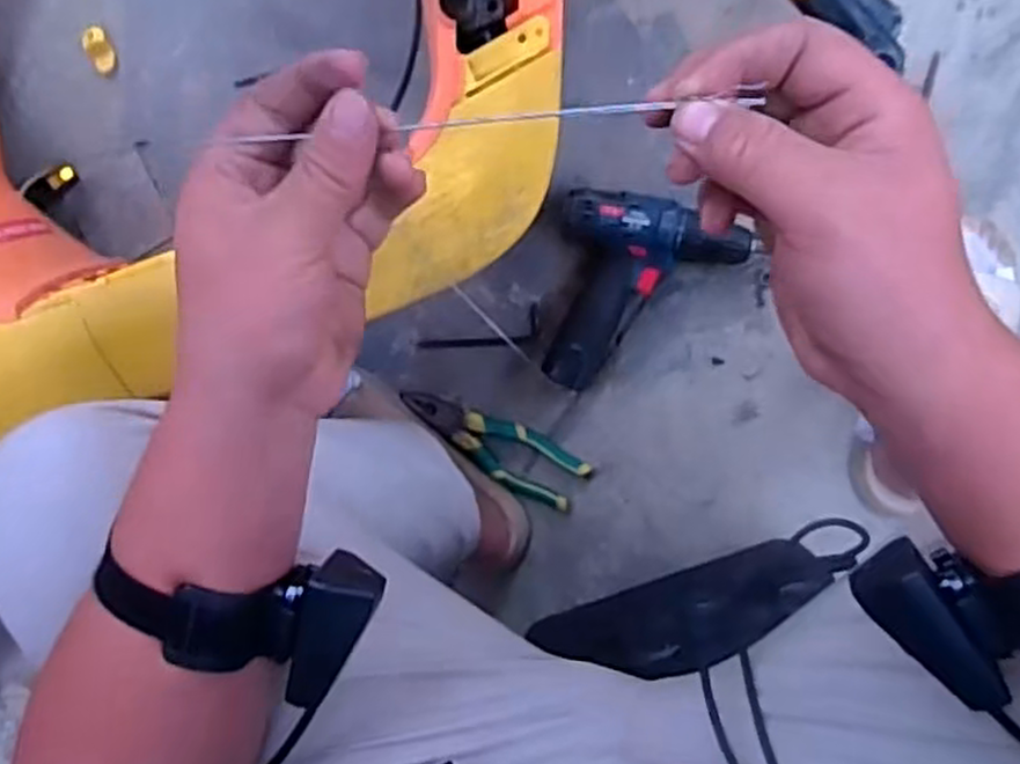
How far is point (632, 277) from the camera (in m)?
0.814
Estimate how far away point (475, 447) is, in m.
0.884
